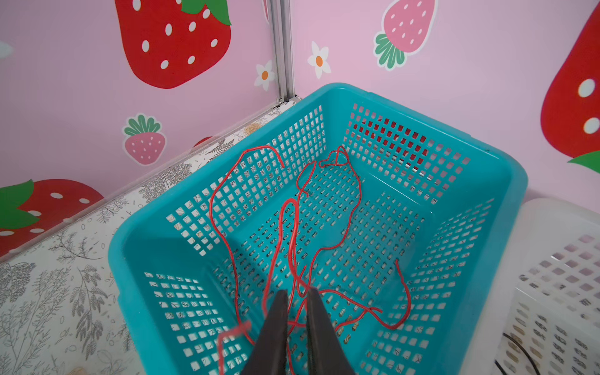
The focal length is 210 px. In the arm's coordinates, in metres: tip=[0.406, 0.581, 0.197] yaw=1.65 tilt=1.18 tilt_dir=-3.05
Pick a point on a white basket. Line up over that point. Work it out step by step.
White basket: at (538, 305)
Going straight down, the gripper lands at: (298, 344)
Error right in the picture ≈ 0.264 m
Error up in the picture ≈ 0.030 m
Picture right, in the arm's axes = (cos(yaw), sin(yaw)) = (cos(1.65), sin(1.65)) = (-0.079, 0.997)
Picture up, in the arm's axes = (-sin(yaw), cos(yaw)) = (-0.997, -0.079)
Move = error right × picture right + error up × picture up = 0.264 × (-0.079, 0.997) + 0.030 × (-0.997, -0.079) = (-0.051, 0.261) m
Target = tip + move = (0.406, 0.581) + (-0.051, 0.261) = (0.355, 0.842) m
Distance to move = √((-0.051)² + 0.261²) = 0.266 m
Lined up before moving (within 0.02 m)? 0.266 ≥ 0.02, so no
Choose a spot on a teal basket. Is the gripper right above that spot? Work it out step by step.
Teal basket: at (444, 186)
Going straight down, the gripper lands at: (298, 344)
Error right in the picture ≈ 0.197 m
Error up in the picture ≈ 0.153 m
Picture right, in the arm's axes = (cos(yaw), sin(yaw)) = (cos(1.65), sin(1.65)) = (-0.079, 0.997)
Picture up, in the arm's axes = (-sin(yaw), cos(yaw)) = (-0.997, -0.079)
Move = error right × picture right + error up × picture up = 0.197 × (-0.079, 0.997) + 0.153 × (-0.997, -0.079) = (-0.168, 0.184) m
Target = tip + move = (0.406, 0.581) + (-0.168, 0.184) = (0.238, 0.765) m
Distance to move = √((-0.168)² + 0.184²) = 0.249 m
Lined up (within 0.02 m)? 0.249 ≥ 0.02, so no
